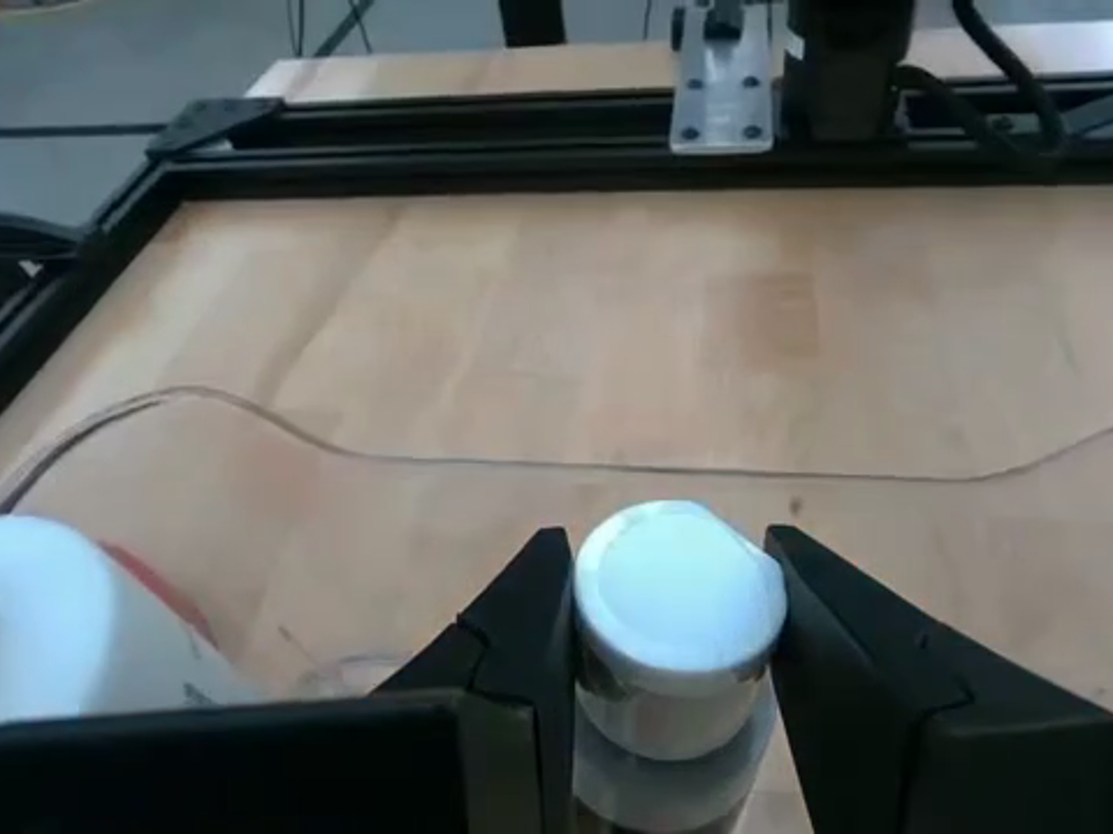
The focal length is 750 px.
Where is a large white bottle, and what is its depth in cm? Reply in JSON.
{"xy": [12, 628], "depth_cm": 8.5}
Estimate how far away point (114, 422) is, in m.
0.310
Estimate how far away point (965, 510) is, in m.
0.241
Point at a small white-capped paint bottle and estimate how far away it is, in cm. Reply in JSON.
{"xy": [678, 582], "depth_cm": 9.2}
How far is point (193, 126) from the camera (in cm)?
43.3
